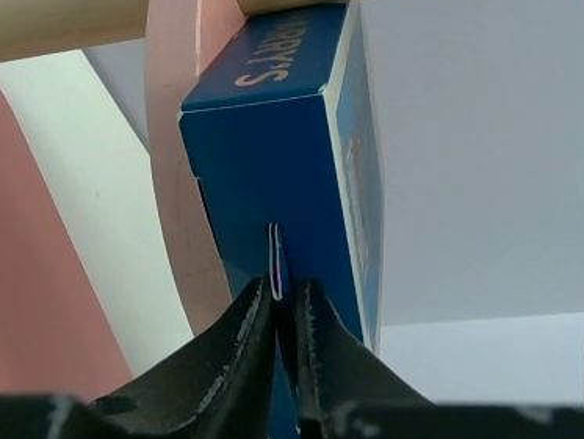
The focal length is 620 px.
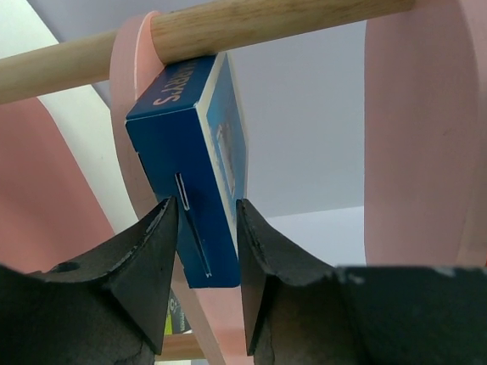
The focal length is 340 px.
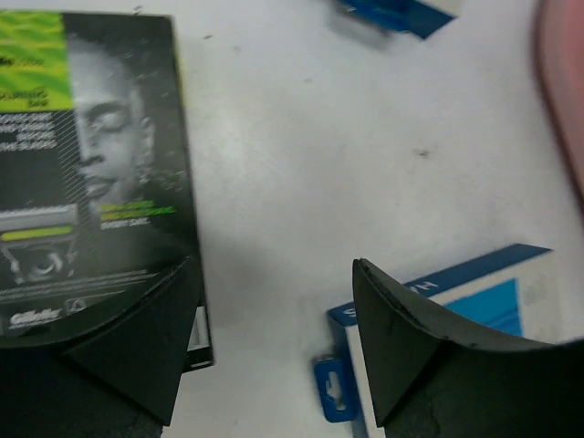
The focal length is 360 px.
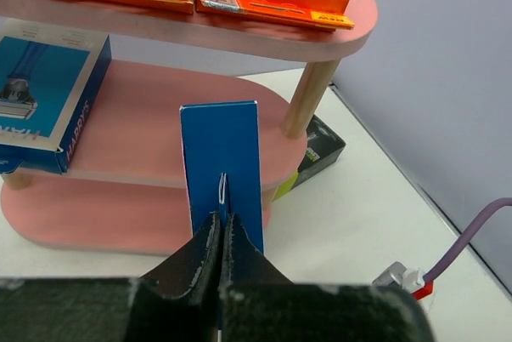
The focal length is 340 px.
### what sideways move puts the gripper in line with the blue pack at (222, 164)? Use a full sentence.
The left-right offset of the blue pack at (222, 164) with respect to the end effector is 0.003 m to the left.

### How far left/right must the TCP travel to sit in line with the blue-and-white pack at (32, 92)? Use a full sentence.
The lateral offset of the blue-and-white pack at (32, 92) from the gripper fingertips is 0.199 m to the left.

